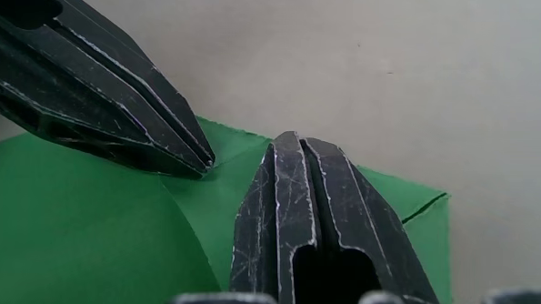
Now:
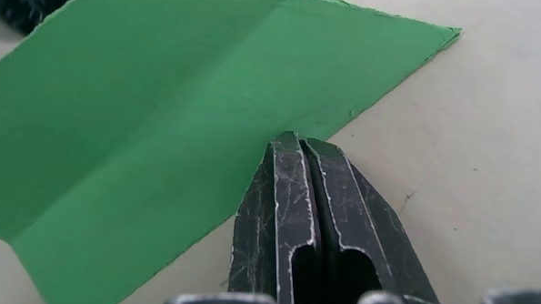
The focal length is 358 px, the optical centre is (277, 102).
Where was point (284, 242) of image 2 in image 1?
on the gripper
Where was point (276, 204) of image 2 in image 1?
on the gripper
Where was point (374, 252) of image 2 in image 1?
on the gripper
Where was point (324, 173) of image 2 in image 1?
on the gripper
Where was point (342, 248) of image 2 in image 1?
on the gripper
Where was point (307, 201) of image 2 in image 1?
on the gripper
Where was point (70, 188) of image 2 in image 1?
out of view
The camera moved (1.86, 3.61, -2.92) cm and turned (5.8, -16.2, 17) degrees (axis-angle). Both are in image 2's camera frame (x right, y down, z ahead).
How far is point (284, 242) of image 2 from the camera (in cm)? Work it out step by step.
In image 1: it moves with the camera, so can't triangulate
Estimated depth: about 5.7 cm
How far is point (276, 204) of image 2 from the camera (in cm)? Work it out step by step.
In image 1: it moves with the camera, so can't triangulate
Estimated depth: about 6.4 cm
